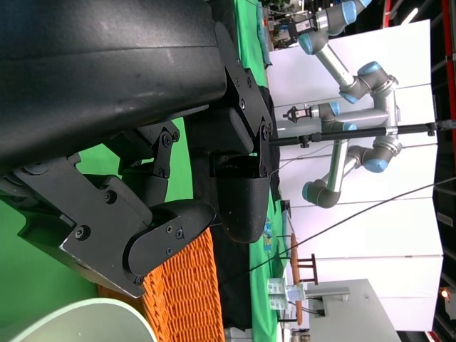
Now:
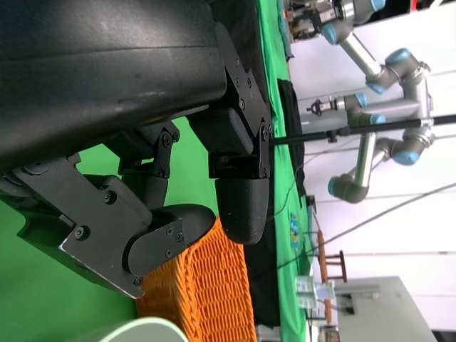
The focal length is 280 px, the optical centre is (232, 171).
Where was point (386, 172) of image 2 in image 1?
[357, 179]
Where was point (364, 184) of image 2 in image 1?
[336, 190]
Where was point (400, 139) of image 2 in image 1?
[371, 147]
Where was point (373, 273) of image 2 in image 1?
[344, 277]
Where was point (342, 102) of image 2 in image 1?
[316, 110]
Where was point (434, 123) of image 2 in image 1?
[399, 132]
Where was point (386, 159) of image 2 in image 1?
[357, 166]
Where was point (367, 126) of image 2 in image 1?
[338, 132]
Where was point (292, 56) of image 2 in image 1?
[270, 64]
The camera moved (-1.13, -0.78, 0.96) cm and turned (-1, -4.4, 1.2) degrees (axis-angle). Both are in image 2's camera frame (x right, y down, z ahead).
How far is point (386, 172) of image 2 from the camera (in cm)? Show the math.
In image 1: (357, 179)
Lens distortion: small
Without the rotation = (357, 179) rotated by (1, 4.4, -1.2) degrees = (384, 171)
Disparity in x = 384 - 386 = -2 px, too small to triangulate
Depth: about 182.0 cm
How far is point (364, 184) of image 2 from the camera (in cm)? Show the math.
In image 1: (336, 190)
Lens distortion: small
Without the rotation = (336, 190) rotated by (1, 4.4, -1.2) degrees = (361, 183)
Disparity in x = 361 - 364 = -3 px, too small to triangulate
Depth: about 136.4 cm
